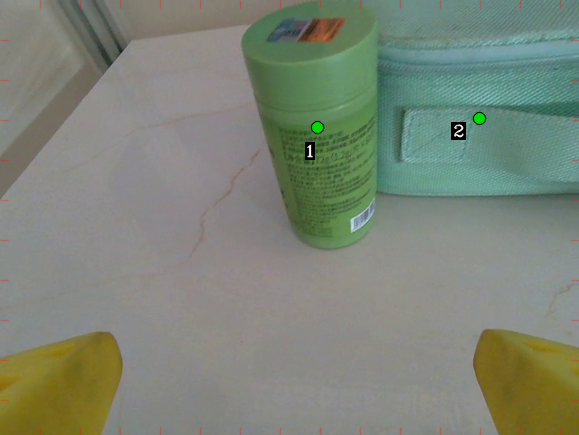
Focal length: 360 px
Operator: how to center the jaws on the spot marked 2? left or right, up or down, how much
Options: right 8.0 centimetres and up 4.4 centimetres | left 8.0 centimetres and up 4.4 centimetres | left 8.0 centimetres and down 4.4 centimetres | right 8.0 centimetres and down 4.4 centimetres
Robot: right 8.0 centimetres and up 4.4 centimetres
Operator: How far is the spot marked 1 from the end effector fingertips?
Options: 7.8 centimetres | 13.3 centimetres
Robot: 7.8 centimetres
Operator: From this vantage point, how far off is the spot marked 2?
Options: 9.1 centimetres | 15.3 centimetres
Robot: 15.3 centimetres
